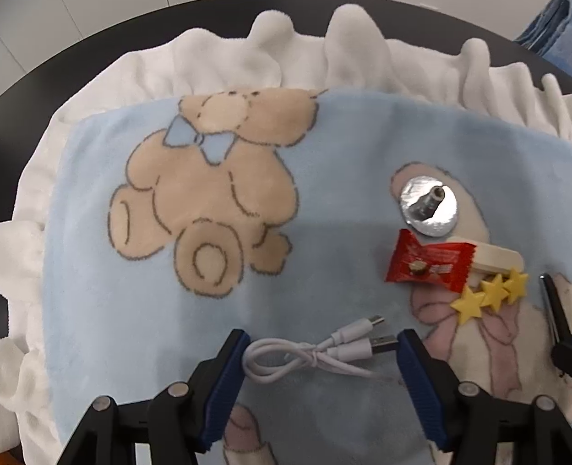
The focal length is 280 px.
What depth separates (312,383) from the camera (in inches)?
4.81

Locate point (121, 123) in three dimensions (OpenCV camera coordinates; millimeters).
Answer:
(-113, -76, 157)

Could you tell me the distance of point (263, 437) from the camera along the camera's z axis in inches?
4.45

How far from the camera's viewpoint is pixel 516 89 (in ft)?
0.577

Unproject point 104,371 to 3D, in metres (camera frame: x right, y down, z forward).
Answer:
(-0.107, 0.074, 0.121)

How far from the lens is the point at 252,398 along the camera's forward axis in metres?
0.119

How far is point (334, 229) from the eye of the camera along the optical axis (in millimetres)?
143

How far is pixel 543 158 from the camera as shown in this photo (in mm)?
158

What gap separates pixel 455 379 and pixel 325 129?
140mm

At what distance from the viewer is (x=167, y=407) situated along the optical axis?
65mm

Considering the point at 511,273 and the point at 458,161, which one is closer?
the point at 511,273

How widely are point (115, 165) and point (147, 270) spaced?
0.236 feet

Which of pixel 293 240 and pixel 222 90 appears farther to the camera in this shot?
pixel 222 90

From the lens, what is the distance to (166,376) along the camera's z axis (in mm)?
121

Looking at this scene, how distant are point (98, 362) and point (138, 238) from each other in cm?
7.5

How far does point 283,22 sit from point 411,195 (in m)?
0.159

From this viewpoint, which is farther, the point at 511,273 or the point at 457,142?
the point at 457,142

